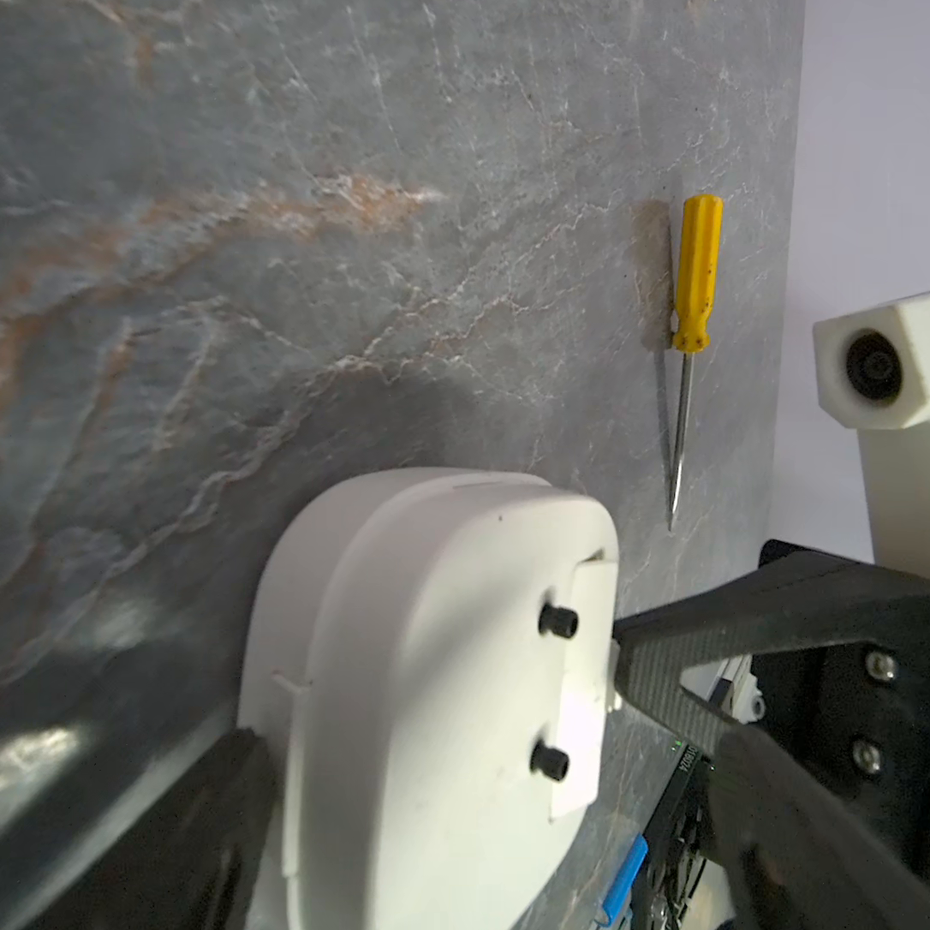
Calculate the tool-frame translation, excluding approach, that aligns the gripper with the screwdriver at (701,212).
10.0cm right, 5.3cm up
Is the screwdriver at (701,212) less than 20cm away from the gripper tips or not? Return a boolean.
false
